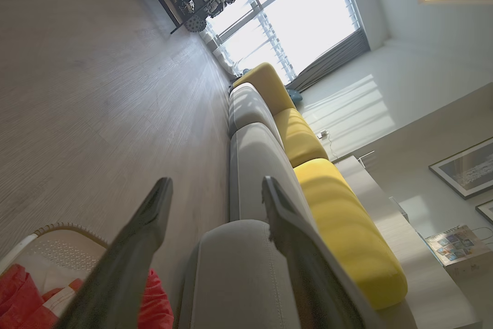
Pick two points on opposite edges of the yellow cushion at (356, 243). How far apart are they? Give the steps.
Actual span: about 109.7 cm
Edges: (303, 164), (396, 303)
Span in pixels = sqrt((396 - 303)^2 + (303 - 164)^2) = 167 px
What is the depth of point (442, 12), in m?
2.512
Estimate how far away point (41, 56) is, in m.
0.678
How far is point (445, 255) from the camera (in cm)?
134.2
